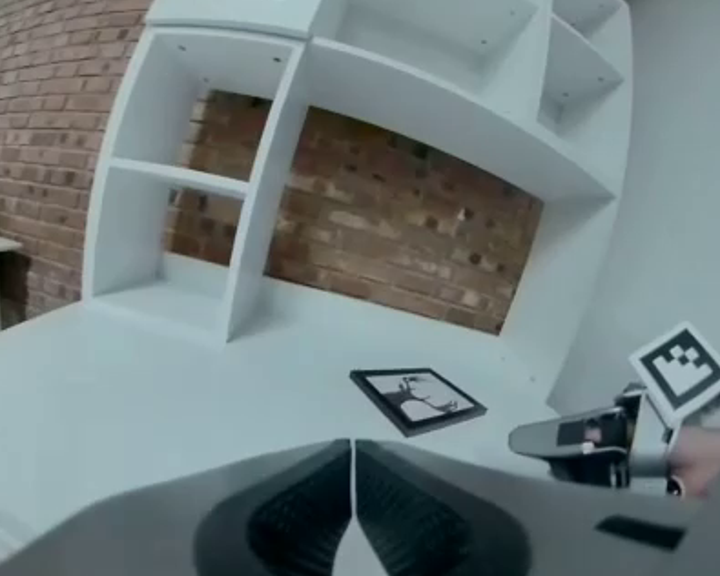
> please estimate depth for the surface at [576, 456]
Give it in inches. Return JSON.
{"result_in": 6.4}
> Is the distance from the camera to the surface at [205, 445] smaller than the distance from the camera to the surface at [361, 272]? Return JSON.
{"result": true}
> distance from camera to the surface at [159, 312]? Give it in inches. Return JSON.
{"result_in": 16.7}
